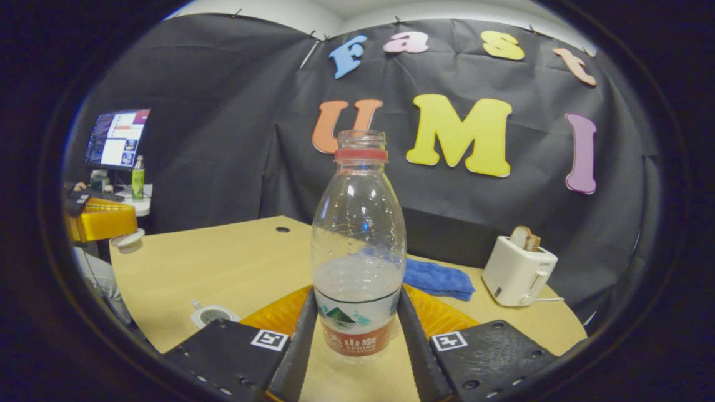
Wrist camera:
Which is further into the scene, the white toaster located at (518, 272) or the spot at (339, 106)?

spot at (339, 106)

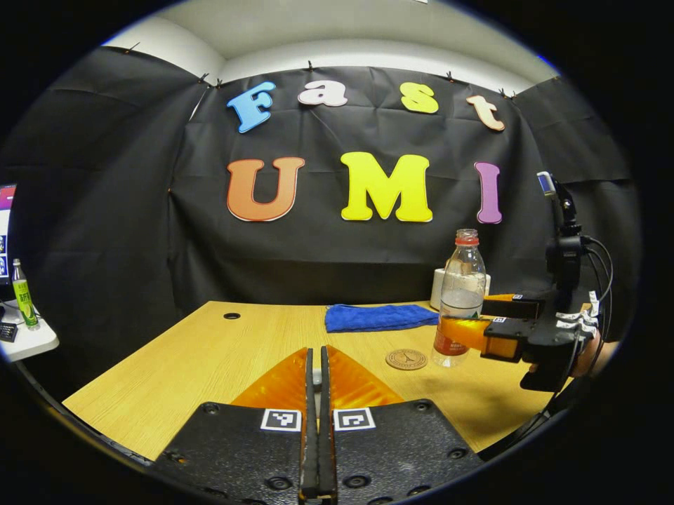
Which is further into the scene, the spot at (356, 200) or the desk located at (236, 351)?

spot at (356, 200)

